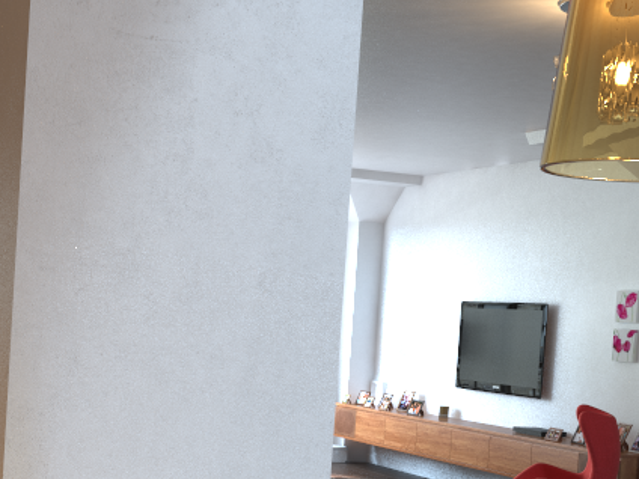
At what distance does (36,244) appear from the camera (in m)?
2.15

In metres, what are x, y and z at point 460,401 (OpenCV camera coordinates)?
(1.33, 1.54, 12.77)

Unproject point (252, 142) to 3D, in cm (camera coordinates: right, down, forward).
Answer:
(-12, -17, 233)

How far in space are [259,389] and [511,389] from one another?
983 centimetres

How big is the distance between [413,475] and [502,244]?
2539 millimetres

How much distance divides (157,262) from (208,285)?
0.10m

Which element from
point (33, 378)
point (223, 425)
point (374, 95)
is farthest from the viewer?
point (374, 95)

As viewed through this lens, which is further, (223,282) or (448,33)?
(448,33)

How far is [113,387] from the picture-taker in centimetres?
221

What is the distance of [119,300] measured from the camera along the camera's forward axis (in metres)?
2.21

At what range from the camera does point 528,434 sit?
11.4 metres

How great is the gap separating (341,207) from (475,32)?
485 cm

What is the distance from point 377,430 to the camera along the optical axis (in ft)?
43.3

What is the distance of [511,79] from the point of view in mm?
8330

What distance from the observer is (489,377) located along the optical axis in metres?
12.3

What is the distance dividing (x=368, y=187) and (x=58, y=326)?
11.8 metres

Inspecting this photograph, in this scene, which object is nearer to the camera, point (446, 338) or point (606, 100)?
point (606, 100)

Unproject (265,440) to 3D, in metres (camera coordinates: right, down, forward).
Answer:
(-0.09, 0.35, 2.33)

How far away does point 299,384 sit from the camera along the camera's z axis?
2361mm

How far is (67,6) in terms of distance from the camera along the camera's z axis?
219 centimetres

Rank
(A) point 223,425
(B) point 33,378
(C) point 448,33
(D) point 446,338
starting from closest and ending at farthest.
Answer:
1. (B) point 33,378
2. (A) point 223,425
3. (C) point 448,33
4. (D) point 446,338

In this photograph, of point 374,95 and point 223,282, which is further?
point 374,95

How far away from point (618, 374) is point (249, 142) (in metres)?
8.93
